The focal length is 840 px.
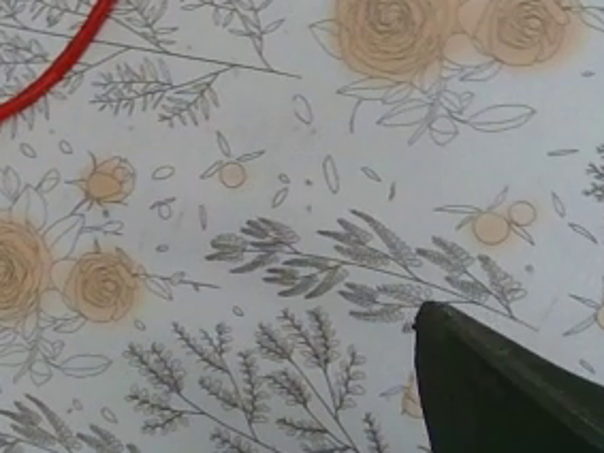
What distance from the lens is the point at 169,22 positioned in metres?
0.299

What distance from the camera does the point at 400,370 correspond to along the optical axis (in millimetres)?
294

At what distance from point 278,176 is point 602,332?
4.61 inches

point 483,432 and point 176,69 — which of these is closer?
point 483,432

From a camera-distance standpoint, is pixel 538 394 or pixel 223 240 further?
pixel 223 240

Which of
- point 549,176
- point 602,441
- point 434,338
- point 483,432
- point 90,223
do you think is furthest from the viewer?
point 90,223

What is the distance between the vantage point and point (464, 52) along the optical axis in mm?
287

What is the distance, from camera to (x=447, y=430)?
137 millimetres

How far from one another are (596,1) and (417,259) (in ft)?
0.329

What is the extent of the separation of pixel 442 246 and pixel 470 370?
0.167m

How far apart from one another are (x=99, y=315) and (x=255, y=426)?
0.070m

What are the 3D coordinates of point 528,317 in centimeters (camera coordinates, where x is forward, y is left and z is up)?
(28.8, -7.3, -3.0)

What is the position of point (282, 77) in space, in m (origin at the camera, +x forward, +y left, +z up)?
(0.295, 0.007, 0.052)

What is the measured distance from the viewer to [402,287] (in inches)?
11.52

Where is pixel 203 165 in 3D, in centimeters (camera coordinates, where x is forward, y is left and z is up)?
(30.0, 3.6, 2.2)

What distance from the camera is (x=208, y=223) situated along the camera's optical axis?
11.82 inches

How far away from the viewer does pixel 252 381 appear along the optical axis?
0.986ft

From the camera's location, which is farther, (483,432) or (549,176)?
(549,176)

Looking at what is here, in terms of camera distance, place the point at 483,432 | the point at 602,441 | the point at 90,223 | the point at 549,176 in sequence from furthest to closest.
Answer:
1. the point at 90,223
2. the point at 549,176
3. the point at 483,432
4. the point at 602,441

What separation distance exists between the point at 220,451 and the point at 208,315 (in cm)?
5.0

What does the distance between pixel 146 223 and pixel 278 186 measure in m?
0.051

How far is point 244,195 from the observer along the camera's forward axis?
29.8 centimetres

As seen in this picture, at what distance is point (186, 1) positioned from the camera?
29.8 centimetres
